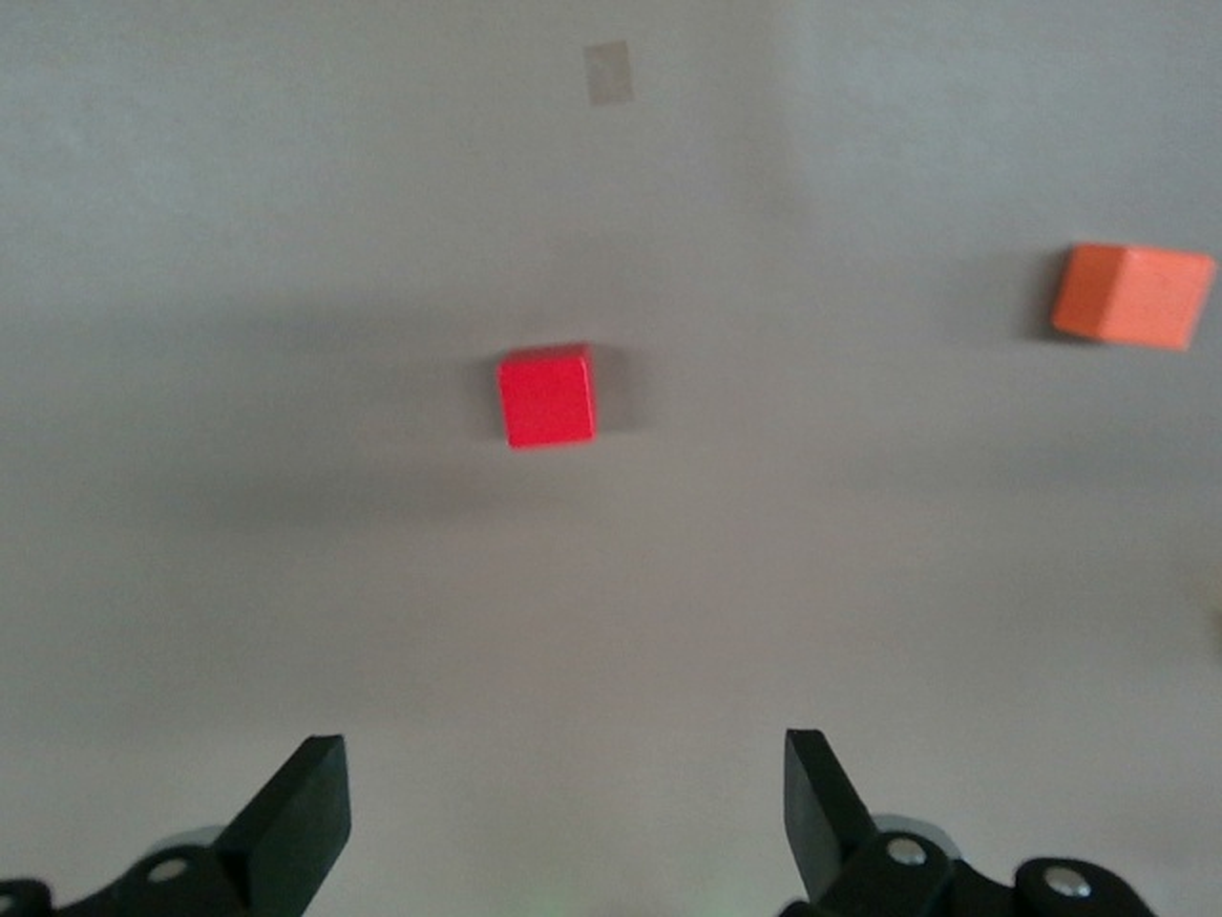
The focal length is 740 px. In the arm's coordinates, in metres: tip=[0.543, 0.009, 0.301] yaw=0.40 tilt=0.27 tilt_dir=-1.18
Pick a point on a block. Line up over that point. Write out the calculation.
Block: at (1127, 295)
Where the gripper would land: (599, 392)
Offset right in the image ~ 0.285 m
Offset up in the image ~ 0.059 m
Image right, in the arm's axes = (cos(yaw), sin(yaw)) = (cos(0.40), sin(0.40)) = (0.921, 0.389)
Image up, in the arm's axes = (-sin(yaw), cos(yaw)) = (-0.389, 0.921)
Move = offset right * image right + offset up * image up = 0.285 * (0.921, 0.389) + 0.059 * (-0.389, 0.921) = (0.240, 0.165) m
Target = tip + move = (0.543, 0.009) + (0.240, 0.165) = (0.783, 0.174) m
Length of the move = sqrt(0.240**2 + 0.165**2) = 0.291 m
Lined up before moving (within 0.02 m)? 0.291 >= 0.02, so no
